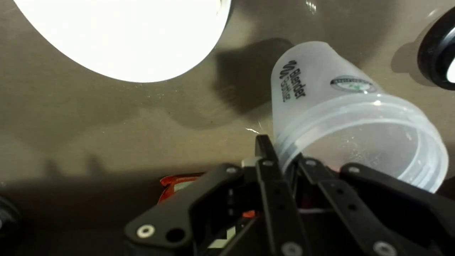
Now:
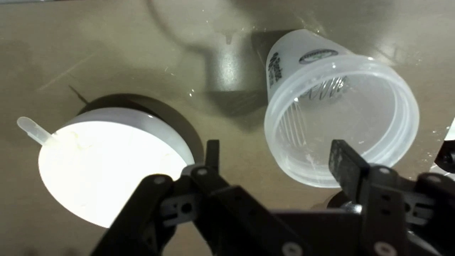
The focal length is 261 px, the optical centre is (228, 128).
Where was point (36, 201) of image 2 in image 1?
[38, 88]
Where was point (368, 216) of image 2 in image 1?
on the gripper
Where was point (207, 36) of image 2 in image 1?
out of view
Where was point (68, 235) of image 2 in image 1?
[86, 137]
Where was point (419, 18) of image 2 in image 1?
out of view
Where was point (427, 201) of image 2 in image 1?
on the gripper
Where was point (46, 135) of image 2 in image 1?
out of view
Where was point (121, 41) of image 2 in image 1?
out of view
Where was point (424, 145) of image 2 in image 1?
out of view
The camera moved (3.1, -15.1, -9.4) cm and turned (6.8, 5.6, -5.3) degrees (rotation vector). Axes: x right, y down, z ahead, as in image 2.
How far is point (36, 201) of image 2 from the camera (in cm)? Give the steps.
In image 1: (38, 88)
Lens distortion: small
Without the rotation = (38, 88) rotated by (-6.8, -5.6, 5.3) degrees = (3, 98)
Parallax in y = 98 - 201 = -103 px
Pixels from centre = 98 - 128 = -30 px
Depth = (focal length * move down - pixels from centre * move ahead) / parallax = (261 * (-15.1) - (-30) * (-9.4)) / (-103) = (-3941.1 - 282) / (-103) = -4223.1 / (-103) = 41.0 cm
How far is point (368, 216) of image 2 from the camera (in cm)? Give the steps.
In image 1: it moves with the camera, so can't triangulate
Depth ~ 8.5 cm
